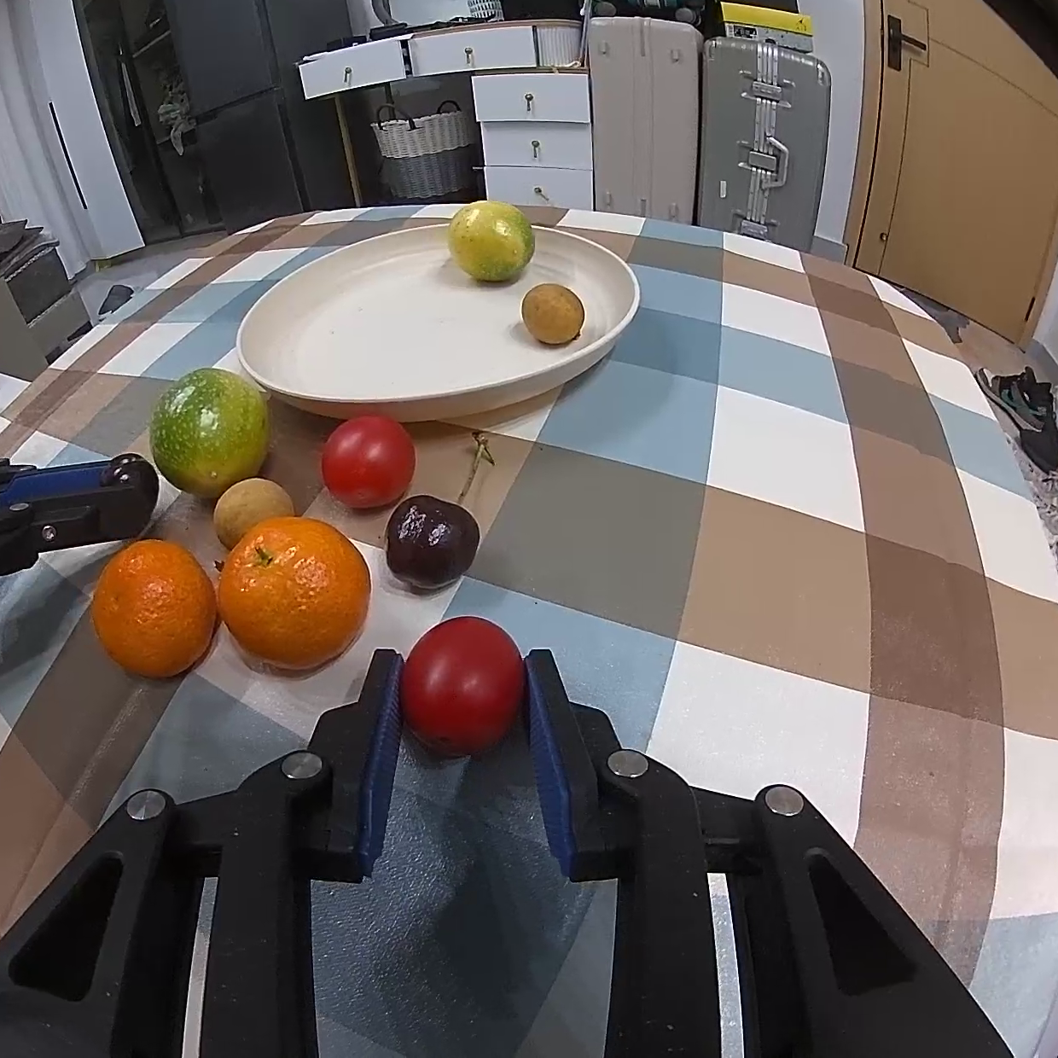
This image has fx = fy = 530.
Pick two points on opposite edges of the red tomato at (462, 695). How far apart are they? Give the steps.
Actual size ≈ 3.1 cm
Opposite edges: (462, 617), (462, 755)
Apparent size = 755 − 617 = 138 px
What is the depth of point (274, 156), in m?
1.47
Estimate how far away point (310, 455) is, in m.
0.20
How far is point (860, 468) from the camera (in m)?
0.17
